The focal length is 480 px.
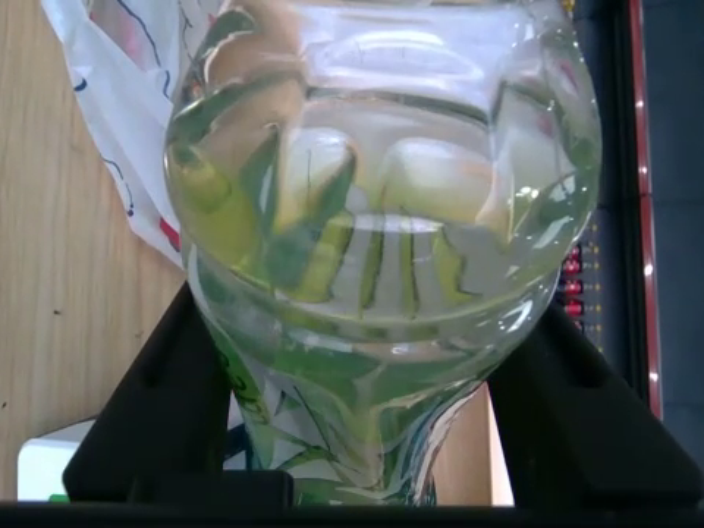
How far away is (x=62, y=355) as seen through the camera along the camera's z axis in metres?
0.180

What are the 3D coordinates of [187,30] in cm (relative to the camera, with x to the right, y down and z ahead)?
(-9.8, -13.9, 27.9)

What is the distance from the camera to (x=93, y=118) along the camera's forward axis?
179mm

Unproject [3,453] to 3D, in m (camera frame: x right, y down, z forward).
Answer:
(-0.118, 0.064, 0.155)

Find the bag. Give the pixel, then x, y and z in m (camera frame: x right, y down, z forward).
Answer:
[125,132], at (-0.090, -0.052, 0.186)

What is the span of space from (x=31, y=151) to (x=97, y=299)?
65mm

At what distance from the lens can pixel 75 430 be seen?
6.83 inches

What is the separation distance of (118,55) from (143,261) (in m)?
0.096

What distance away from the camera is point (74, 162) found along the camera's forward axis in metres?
0.190

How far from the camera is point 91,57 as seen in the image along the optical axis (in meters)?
0.165

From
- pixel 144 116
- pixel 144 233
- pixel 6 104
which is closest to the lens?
pixel 6 104

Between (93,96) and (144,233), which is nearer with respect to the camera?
(93,96)

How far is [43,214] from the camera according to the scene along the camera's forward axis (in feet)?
0.574

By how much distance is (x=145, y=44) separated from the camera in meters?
0.228

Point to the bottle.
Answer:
(383, 251)

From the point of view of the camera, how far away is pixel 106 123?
0.181 m

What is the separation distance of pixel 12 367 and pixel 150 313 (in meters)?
0.075

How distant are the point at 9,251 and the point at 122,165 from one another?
0.056m

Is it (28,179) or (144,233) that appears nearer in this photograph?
(28,179)
